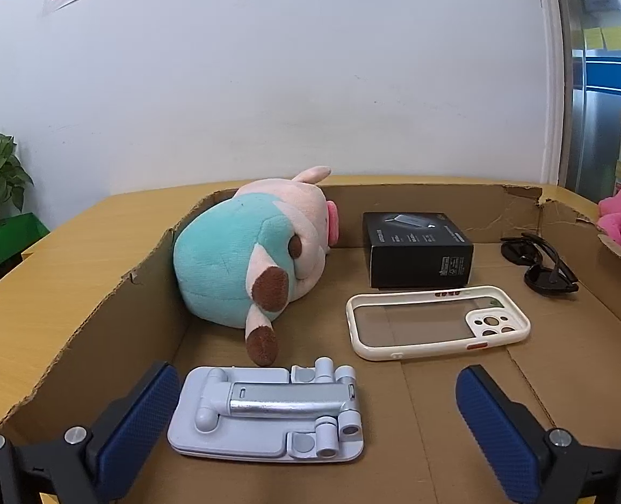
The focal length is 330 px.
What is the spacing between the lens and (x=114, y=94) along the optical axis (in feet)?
2.335

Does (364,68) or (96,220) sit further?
(364,68)

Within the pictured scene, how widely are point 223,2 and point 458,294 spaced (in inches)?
32.80

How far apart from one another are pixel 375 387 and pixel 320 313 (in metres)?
0.091

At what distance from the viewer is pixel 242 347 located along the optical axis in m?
0.238

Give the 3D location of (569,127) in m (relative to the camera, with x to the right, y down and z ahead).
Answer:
(0.796, -0.400, 0.736)

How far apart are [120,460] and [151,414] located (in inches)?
0.83

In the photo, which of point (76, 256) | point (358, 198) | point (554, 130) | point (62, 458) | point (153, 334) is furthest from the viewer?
point (554, 130)

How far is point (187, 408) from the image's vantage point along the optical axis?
0.537 feet

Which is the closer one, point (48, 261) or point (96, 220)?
point (48, 261)

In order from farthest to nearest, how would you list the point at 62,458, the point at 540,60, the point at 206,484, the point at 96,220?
the point at 540,60, the point at 96,220, the point at 206,484, the point at 62,458

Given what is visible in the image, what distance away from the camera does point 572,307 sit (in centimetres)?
25.2

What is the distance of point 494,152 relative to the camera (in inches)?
31.83

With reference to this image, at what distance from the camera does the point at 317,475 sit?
0.141 metres

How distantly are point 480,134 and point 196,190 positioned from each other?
2.510ft

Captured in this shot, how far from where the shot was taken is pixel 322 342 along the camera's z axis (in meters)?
0.241

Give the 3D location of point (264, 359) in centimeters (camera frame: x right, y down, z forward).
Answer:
(-3.0, 7.0, 20.5)

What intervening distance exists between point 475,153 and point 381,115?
29.2 centimetres

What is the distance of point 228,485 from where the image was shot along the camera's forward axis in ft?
0.440

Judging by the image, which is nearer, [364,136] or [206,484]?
[206,484]

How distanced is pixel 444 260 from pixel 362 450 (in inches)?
7.85

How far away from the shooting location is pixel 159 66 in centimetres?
69.4

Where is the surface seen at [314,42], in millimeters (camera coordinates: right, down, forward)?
(7, -514, 690)
